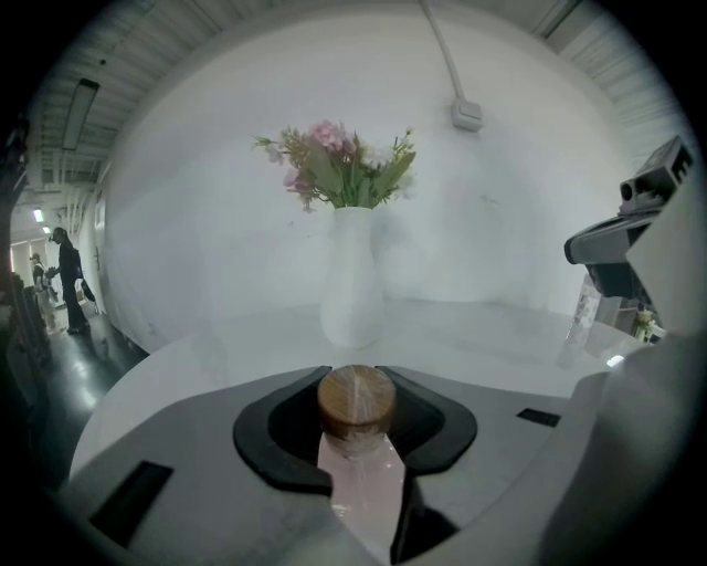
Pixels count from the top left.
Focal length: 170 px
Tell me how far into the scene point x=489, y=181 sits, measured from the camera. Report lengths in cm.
I'd estimate 37.4 centimetres.
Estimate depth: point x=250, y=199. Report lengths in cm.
Depth: 47.2 centimetres.
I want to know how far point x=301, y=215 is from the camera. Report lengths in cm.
Estimated at 46.8 centimetres.
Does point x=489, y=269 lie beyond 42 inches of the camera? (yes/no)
no
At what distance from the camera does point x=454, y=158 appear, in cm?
Roughly 37.4 centimetres.
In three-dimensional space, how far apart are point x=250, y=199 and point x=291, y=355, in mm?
About 519 millimetres, straight-line.
